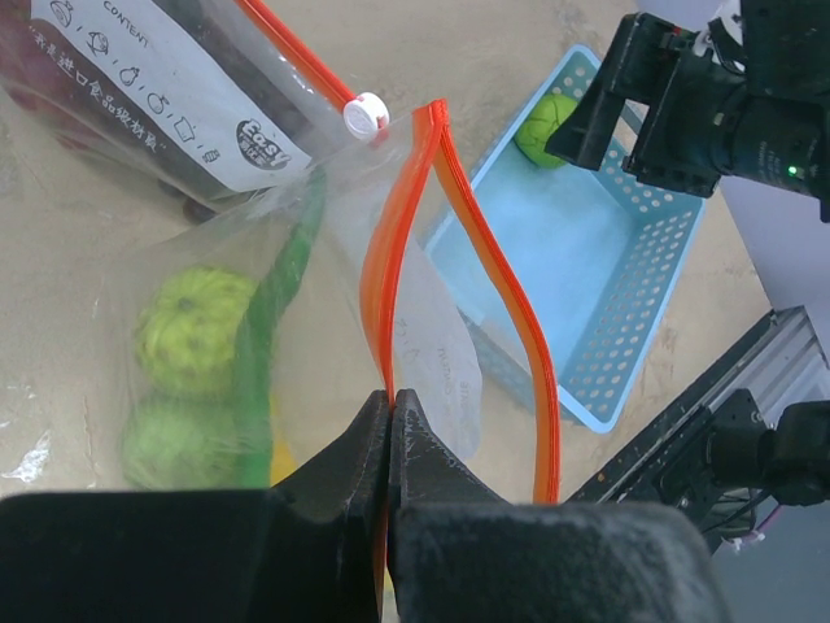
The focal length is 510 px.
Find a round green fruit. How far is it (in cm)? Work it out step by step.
Position in the image: (551, 109)
Edges: (536, 164), (550, 95)
Size in the image = sqrt((550 - 536)^2 + (164 - 95)^2) = 70 px
Real size ≈ 6.3 cm
Distance from the camera = focal length * real size / size in the image = 510 * 6.3 / 70 = 45.9 cm
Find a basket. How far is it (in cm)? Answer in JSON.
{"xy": [594, 243], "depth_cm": 53.6}
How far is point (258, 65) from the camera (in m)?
0.197
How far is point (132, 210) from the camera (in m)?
0.342
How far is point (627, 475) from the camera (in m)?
0.509
